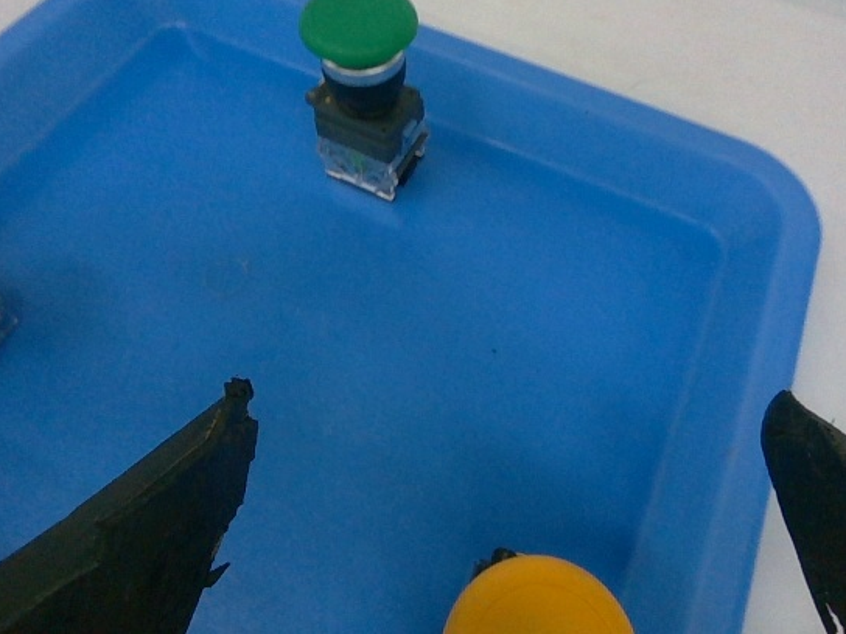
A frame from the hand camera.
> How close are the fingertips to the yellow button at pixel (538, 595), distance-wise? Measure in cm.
4.1 centimeters
